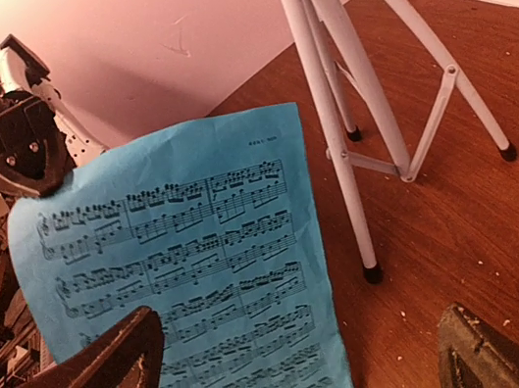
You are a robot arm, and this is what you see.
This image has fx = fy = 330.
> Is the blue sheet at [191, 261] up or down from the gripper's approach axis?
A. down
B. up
A.
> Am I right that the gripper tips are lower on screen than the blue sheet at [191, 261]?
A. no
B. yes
B.
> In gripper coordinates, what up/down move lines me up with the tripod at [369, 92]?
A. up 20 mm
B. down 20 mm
A.
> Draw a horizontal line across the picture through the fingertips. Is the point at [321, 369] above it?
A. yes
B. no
B.
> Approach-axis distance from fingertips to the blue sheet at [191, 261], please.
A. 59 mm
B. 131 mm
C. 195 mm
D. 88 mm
D.
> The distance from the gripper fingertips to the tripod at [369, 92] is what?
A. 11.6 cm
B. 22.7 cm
B.
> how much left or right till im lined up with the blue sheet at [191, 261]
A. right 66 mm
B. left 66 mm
B.
